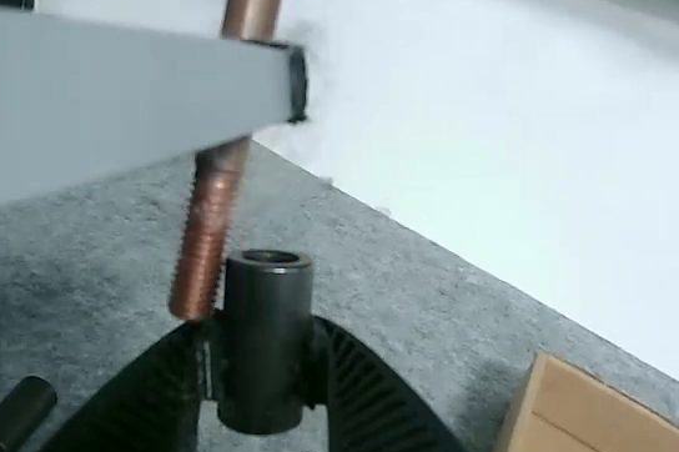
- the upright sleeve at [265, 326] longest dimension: 4.0 centimetres.
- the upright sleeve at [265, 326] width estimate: 2.1 centimetres.
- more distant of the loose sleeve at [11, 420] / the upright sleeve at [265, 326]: The loose sleeve.
